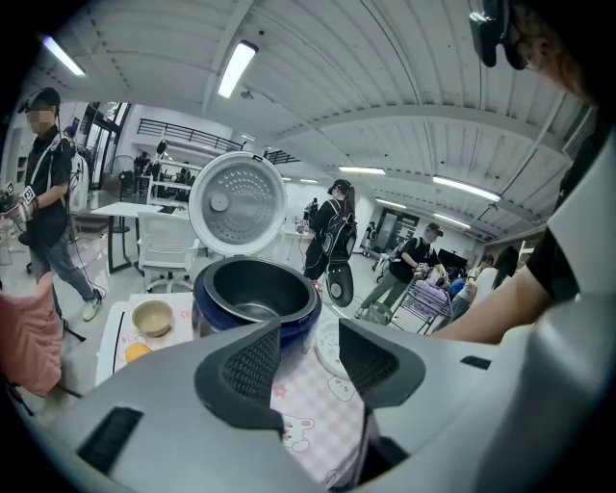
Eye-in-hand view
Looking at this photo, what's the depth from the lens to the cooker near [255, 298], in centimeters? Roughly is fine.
40 cm
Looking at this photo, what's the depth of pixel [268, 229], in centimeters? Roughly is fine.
44 cm
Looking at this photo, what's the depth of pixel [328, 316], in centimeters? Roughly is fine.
60 cm
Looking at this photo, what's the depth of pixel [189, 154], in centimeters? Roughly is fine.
224 cm
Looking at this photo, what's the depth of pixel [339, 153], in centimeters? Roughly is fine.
318 cm
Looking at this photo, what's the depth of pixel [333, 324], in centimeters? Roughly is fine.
55 cm
